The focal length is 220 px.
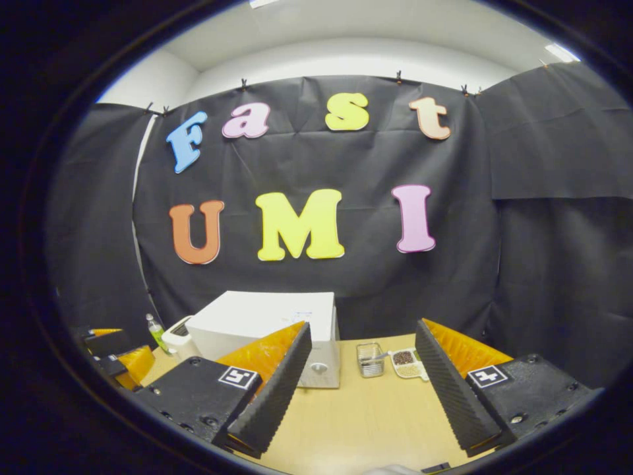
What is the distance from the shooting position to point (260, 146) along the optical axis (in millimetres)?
830

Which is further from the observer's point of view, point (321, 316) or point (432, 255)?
point (432, 255)

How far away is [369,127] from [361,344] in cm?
98.0

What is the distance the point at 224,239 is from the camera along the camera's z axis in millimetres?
838

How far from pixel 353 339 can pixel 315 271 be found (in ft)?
1.28

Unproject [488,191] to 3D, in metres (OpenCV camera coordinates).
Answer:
(0.764, -0.250, 0.691)

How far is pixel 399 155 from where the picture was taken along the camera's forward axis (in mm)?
770

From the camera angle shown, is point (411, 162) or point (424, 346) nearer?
point (424, 346)

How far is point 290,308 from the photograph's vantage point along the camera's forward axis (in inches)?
23.10

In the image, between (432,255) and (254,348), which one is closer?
(254,348)

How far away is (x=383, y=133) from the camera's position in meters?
0.78

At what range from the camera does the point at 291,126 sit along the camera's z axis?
815 millimetres

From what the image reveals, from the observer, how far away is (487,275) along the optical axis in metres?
0.70

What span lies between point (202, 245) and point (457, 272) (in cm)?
109.9

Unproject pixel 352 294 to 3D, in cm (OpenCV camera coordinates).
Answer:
(14.1, 26.5, 82.0)

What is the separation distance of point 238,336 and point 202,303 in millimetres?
483

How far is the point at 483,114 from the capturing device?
628 mm
